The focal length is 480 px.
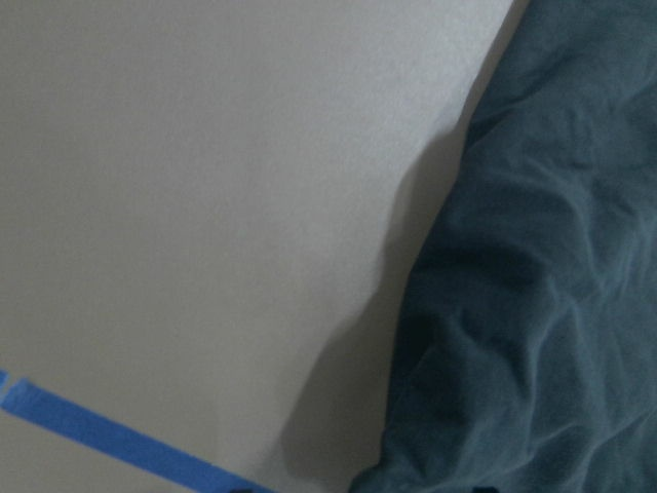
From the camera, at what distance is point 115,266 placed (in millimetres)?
155

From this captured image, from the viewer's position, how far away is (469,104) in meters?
0.214

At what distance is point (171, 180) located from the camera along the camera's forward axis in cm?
16.1

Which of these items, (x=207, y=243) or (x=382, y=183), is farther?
(x=382, y=183)

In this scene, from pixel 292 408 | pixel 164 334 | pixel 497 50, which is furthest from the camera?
pixel 497 50

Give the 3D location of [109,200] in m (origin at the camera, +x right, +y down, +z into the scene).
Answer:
(-0.071, -0.016, 0.153)

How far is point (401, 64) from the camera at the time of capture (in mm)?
198

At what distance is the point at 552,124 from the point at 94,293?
204mm

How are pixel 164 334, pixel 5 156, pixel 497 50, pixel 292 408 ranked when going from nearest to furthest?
pixel 5 156, pixel 164 334, pixel 292 408, pixel 497 50

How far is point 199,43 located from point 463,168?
118 mm

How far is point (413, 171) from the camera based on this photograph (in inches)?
7.95

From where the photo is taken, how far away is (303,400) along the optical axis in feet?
0.607

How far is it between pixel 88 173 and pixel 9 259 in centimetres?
3.5

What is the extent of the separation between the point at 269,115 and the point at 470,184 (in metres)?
0.091

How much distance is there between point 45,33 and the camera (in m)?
0.144

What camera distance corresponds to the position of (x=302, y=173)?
0.181 meters

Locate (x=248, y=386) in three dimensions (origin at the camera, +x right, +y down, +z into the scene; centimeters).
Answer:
(-2.9, 5.1, 17.6)

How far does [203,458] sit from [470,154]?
0.535 ft

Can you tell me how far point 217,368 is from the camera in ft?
0.559

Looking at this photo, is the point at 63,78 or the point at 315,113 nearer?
the point at 63,78

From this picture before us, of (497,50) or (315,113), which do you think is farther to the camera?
(497,50)

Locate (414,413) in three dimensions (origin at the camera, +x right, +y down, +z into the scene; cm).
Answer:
(3.2, 6.1, 17.9)

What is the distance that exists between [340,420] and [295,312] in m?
0.050
